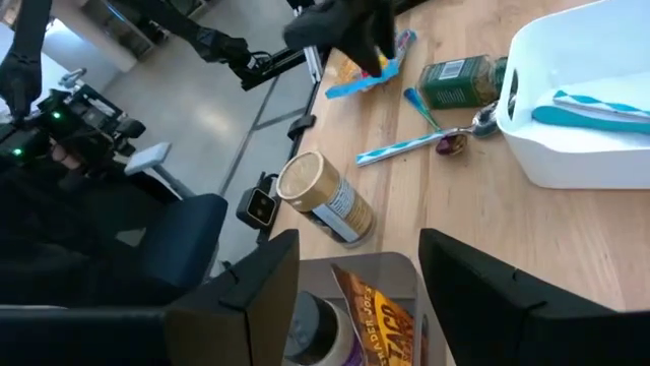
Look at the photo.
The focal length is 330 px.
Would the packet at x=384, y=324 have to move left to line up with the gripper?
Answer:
yes
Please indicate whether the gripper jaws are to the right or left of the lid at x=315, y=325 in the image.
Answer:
right
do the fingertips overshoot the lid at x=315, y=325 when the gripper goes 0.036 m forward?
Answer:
no
